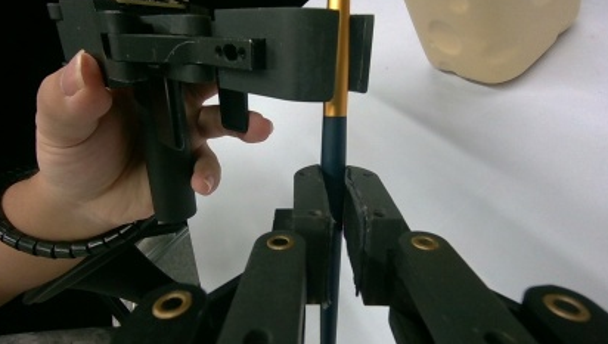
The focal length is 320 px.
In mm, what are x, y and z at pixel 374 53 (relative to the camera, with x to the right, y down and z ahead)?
(74, -124, 337)

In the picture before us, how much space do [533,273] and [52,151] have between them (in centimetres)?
25.6

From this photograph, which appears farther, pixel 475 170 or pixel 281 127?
pixel 281 127

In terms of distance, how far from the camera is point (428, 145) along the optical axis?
238 mm

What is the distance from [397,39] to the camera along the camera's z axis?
32.8cm

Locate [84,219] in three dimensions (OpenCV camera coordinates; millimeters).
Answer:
(-149, 32, 216)

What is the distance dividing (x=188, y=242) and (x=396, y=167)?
156.1cm

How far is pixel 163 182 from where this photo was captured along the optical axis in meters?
0.194

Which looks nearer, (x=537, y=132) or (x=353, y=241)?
(x=353, y=241)

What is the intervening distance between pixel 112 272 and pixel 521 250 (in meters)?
0.516

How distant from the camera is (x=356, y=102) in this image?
312 millimetres

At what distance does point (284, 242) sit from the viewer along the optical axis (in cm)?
6.8

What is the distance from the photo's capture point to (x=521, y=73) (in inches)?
8.56

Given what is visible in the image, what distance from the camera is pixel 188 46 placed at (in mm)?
105

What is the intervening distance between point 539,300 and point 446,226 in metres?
0.153

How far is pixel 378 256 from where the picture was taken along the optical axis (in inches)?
2.84
